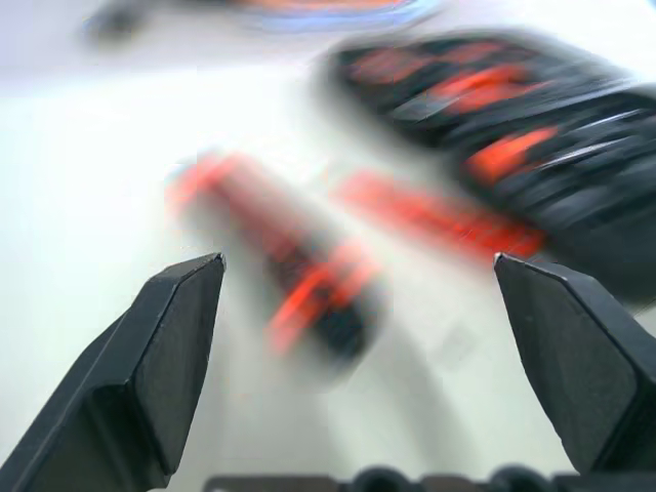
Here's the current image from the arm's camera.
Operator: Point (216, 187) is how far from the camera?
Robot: 19.8cm
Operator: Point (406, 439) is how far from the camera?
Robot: 12.8cm
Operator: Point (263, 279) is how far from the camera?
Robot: 15.9cm
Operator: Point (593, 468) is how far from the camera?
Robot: 6.6cm
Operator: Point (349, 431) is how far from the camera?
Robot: 12.8cm
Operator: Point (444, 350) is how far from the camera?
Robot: 15.2cm
